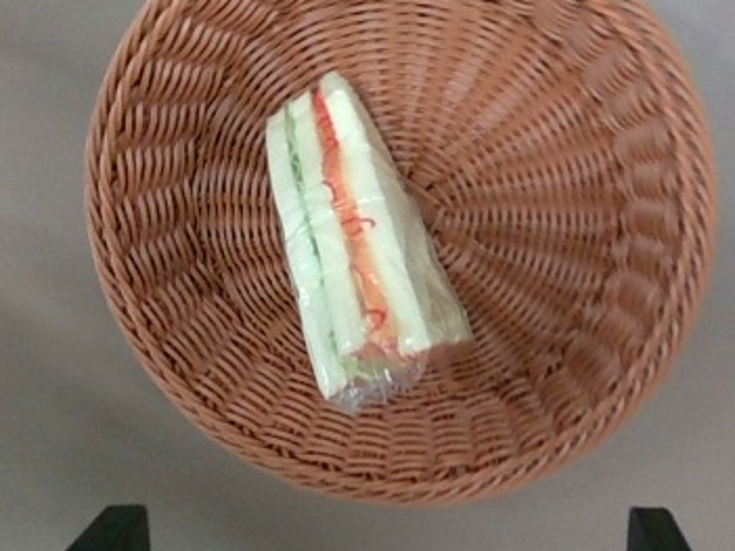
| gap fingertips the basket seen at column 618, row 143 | 278mm. |
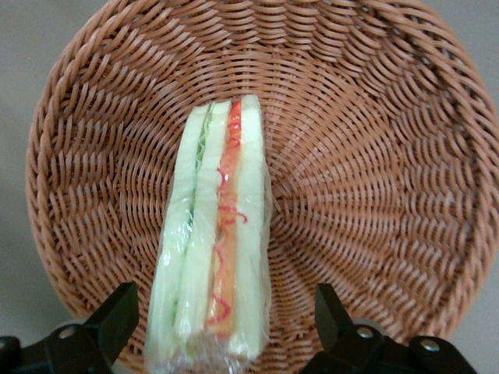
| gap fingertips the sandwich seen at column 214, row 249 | 35mm. |
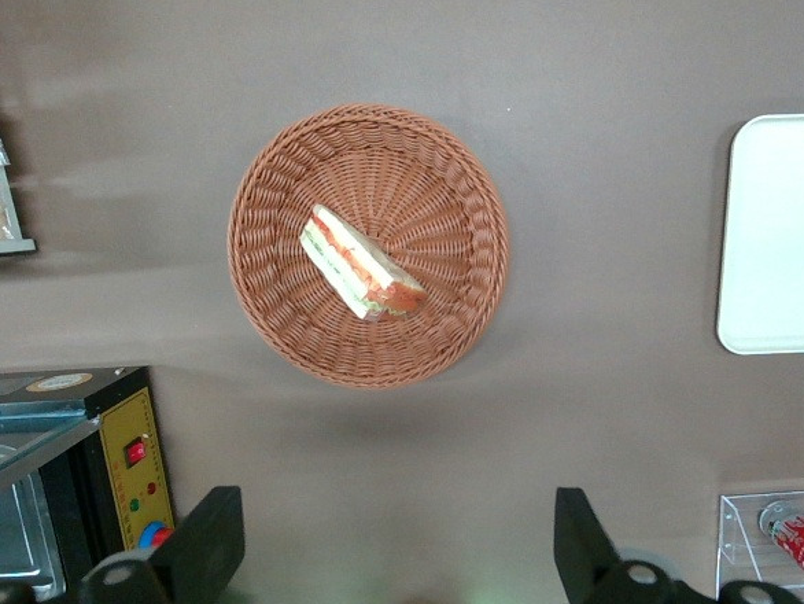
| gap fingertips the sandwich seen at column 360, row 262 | 368mm. |
